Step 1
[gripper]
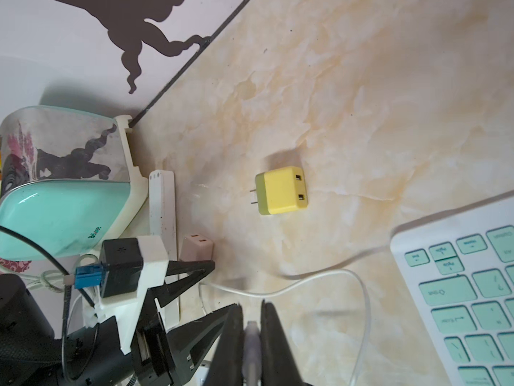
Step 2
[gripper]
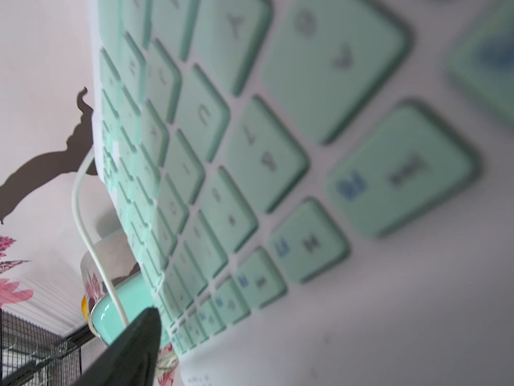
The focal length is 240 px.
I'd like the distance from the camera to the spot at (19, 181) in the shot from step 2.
I'd estimate 0.40 metres.
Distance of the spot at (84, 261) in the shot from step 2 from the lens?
Roughly 0.52 metres.
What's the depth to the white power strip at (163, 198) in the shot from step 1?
I'd say 0.38 metres.
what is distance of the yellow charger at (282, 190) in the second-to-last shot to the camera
I'd say 0.24 metres.
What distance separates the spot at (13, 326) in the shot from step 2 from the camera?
About 0.56 metres.
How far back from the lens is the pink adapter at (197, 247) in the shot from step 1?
About 0.33 metres.
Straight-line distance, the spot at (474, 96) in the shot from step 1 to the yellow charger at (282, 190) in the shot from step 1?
About 0.16 metres, straight-line.
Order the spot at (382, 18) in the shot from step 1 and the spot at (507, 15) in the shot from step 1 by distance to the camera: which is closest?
It looks like the spot at (507, 15) in the shot from step 1 is nearer.
